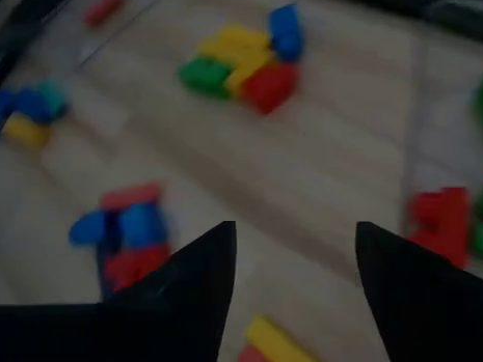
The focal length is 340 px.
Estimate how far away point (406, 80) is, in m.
0.34
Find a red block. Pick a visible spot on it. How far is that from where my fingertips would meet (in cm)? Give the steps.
Where the fingertips would meet: pixel (299, 235), depth: about 10.9 cm
Red block: pixel (440, 207), depth: about 27.0 cm
Forward = object depth - fingertip depth = 27.0 - 10.9 = 16.1 cm
Right of the fingertips: about 12.9 cm
Down from the fingertips: about 0.6 cm
Distance = sqrt(forward^2 + right^2 + down^2) = sqrt(16.1^2 + 12.9^2 + 0.6^2) = 20.6 cm
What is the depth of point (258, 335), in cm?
30.1
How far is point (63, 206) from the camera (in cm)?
44.4
